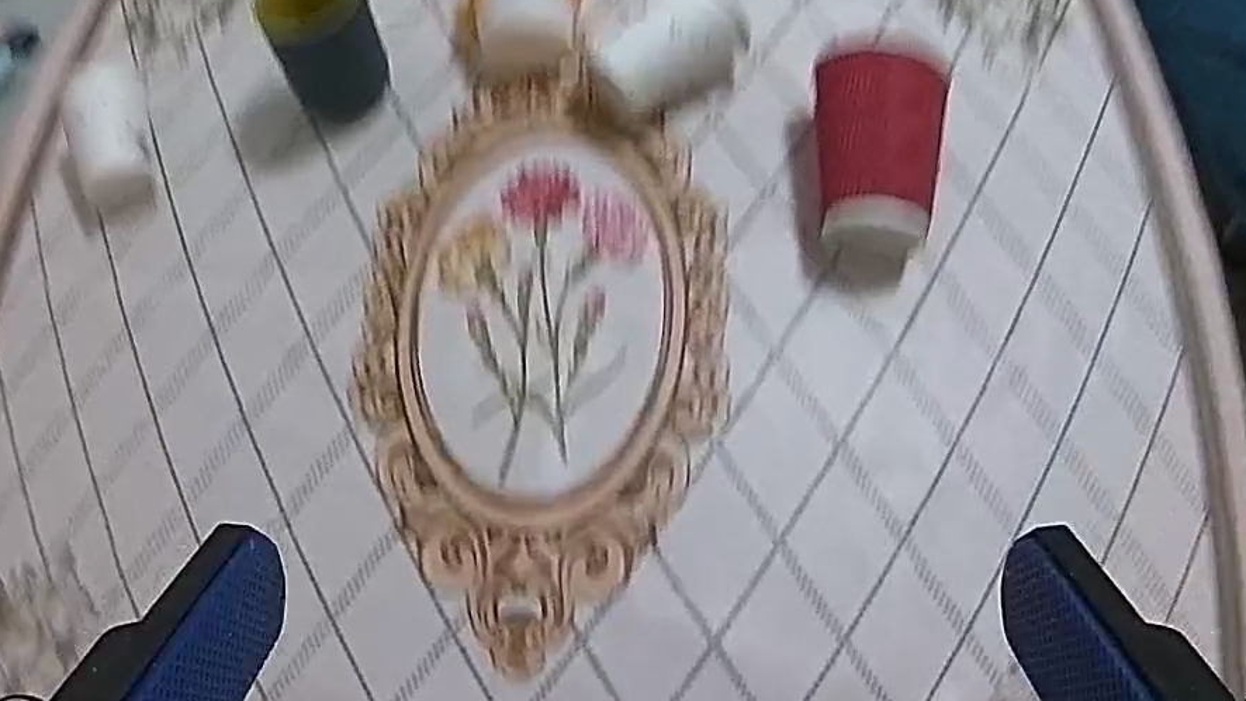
- If a robot used the white cup at column 107, row 133's position as its estimate of where the dark teal cup at column 324, row 34 is, which way would that estimate be off in the image, left or right?
- Left.
- If the arm must stay on the far side of the orange-and-white cup at column 526, row 0 from the red ribbed paper cup at column 876, row 148, which side of the orange-and-white cup at column 526, row 0 should it be on, right or left?
- Left.
- Pushing the orange-and-white cup at column 526, row 0 in a straight line until it touches the white cup at column 107, row 133: which way does the orange-and-white cup at column 526, row 0 travel in the camera's view, left or right?
- Left.
